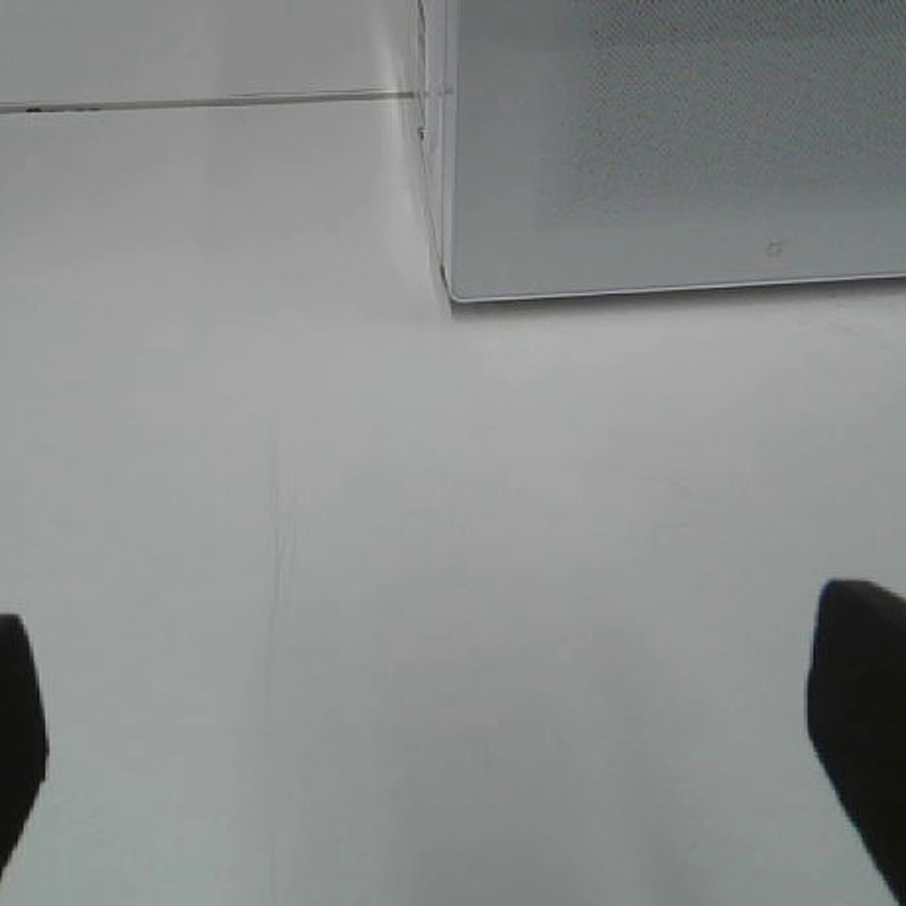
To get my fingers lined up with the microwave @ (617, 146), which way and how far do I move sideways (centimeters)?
right: 9.3 centimeters
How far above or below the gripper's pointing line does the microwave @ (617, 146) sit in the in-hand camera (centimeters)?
up: 3.4 centimeters
